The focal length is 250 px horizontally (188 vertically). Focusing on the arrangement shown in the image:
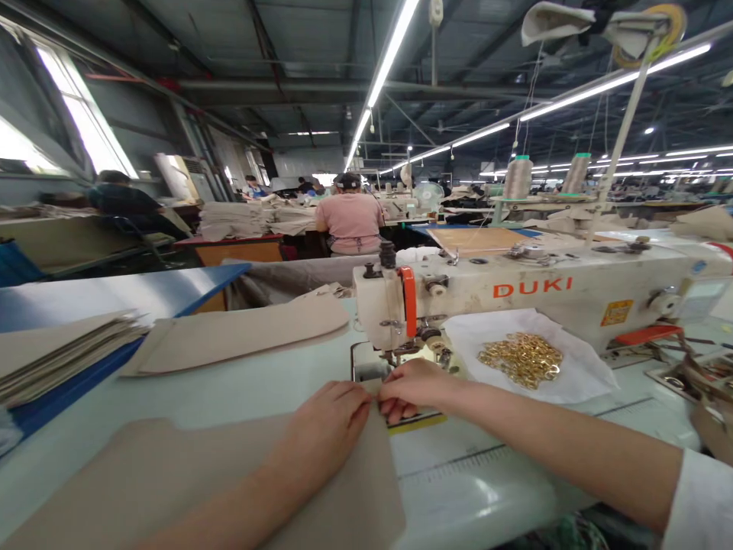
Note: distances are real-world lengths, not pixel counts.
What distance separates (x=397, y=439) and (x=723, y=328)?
64.9cm

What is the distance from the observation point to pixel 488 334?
417 millimetres

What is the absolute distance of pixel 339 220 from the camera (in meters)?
1.609

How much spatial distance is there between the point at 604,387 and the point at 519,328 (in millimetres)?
174

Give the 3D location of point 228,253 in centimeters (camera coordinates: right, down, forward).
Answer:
(-82.2, -17.8, 176.7)

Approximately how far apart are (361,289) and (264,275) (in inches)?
37.36

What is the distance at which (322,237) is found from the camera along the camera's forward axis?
2.147 m

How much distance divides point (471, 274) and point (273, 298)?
1.077 m

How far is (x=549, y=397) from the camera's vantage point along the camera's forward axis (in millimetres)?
265

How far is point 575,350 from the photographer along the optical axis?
30.3 cm

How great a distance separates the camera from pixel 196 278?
112.12 inches

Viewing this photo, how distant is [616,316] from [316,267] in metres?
0.986

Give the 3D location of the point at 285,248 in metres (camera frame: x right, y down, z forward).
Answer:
(-0.494, -0.230, 1.746)

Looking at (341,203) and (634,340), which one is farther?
(341,203)

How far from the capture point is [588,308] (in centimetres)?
28.6

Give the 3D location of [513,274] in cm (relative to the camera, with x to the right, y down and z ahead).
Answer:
(16.4, -0.1, 24.7)

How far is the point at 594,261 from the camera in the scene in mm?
248

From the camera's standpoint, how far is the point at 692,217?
2.733 feet

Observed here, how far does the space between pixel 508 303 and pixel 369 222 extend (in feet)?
4.730
